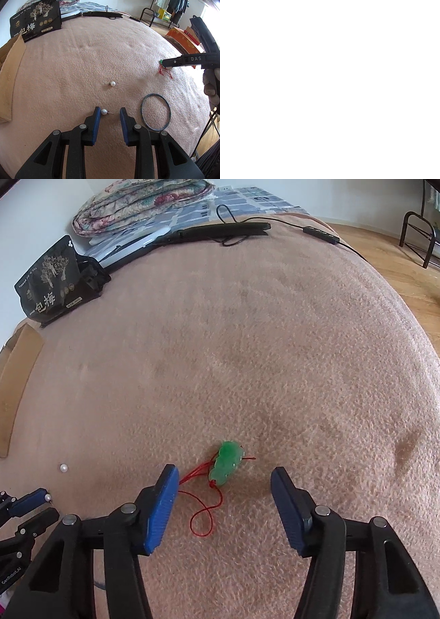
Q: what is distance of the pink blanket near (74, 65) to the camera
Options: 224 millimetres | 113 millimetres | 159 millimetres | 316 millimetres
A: 159 millimetres
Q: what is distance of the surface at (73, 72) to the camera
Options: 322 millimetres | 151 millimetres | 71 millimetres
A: 151 millimetres
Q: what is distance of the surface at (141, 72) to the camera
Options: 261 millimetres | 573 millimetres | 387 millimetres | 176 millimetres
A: 176 millimetres
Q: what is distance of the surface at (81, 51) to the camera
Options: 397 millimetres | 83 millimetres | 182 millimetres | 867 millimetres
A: 182 millimetres
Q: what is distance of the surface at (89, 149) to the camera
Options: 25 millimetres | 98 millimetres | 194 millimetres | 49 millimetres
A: 98 millimetres
